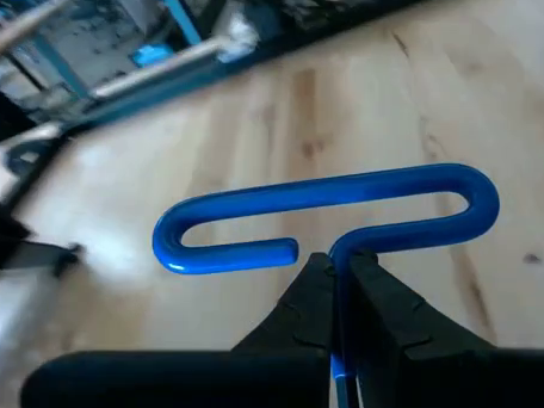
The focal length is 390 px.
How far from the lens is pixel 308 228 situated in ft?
0.89

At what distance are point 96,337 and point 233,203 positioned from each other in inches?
8.90

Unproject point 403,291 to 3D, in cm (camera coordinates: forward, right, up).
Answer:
(7.8, 2.7, -1.8)

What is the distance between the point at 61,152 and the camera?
2.027 ft

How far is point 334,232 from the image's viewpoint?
0.26m

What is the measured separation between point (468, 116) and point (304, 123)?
14.9 cm

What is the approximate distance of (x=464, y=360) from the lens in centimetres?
4.0

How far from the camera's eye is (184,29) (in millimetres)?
1879

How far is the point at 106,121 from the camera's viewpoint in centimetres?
61.4

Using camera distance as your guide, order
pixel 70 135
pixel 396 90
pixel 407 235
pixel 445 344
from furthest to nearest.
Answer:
pixel 70 135
pixel 396 90
pixel 407 235
pixel 445 344

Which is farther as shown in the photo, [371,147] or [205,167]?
[205,167]

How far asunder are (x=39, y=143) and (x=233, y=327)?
52.6 centimetres

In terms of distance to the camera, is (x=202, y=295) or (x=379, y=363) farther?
(x=202, y=295)

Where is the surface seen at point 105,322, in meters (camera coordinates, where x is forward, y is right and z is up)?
(0.297, -0.122, -0.088)

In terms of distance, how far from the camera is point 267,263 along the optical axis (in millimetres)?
111

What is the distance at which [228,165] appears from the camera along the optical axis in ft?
1.24

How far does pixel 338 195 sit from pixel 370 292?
44 mm

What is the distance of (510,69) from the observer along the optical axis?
29.5 centimetres

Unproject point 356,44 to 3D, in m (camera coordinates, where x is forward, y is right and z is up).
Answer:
(0.444, 0.099, 0.186)

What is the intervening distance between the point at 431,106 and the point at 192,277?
232 millimetres

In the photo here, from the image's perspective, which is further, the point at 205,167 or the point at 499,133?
the point at 205,167

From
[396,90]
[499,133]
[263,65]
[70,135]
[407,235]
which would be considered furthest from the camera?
[70,135]

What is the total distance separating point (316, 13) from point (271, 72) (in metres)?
0.10
